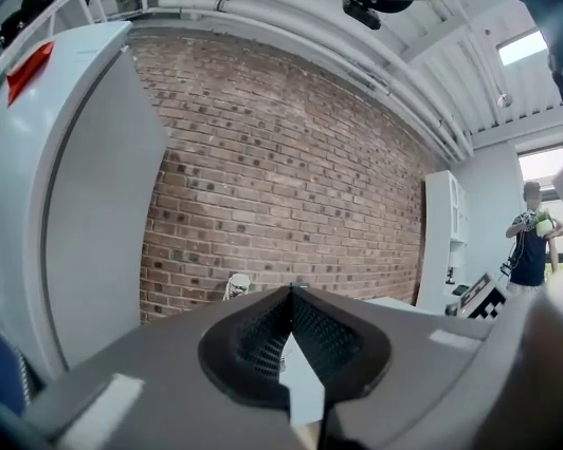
The camera sees the surface at x=338, y=227 at a depth of 92.4cm.
The surface at x=397, y=286 sits 113.0cm from the camera.
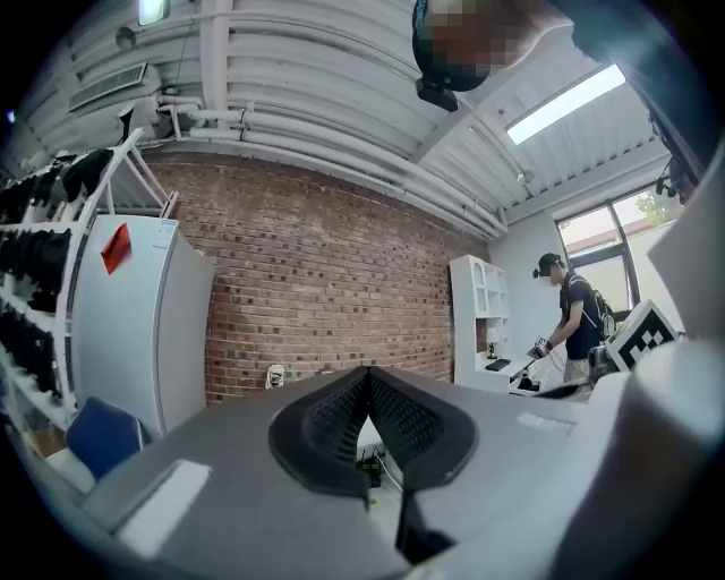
The camera sees the surface at x=459, y=154 at a depth of 136.6cm.
The surface at x=356, y=326 sits 122.4cm from the camera.
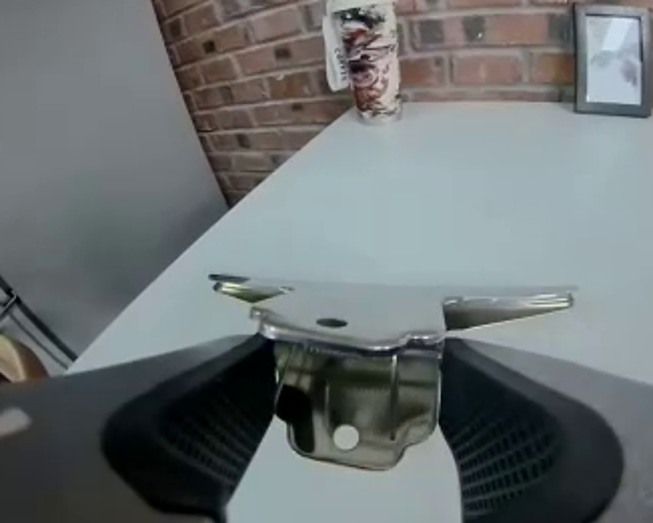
The camera sees the surface at x=181, y=31 at a depth of 51.0cm.
The surface at x=103, y=225 sits 48.4cm from the camera.
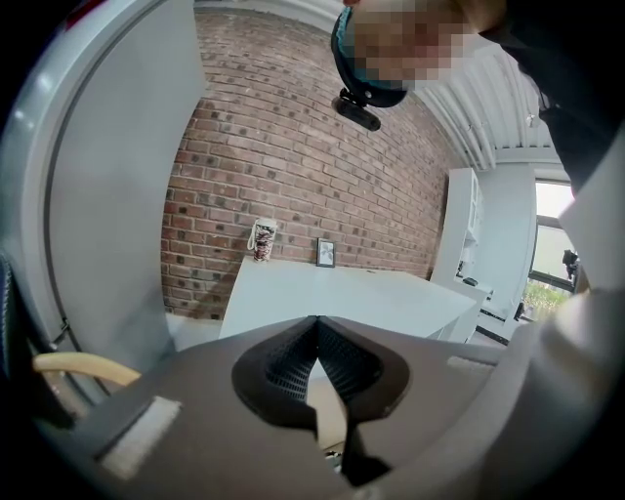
The camera sees the surface at x=279, y=152 at a depth of 61.0cm.
The surface at x=265, y=261 sits 58.5cm from the camera.
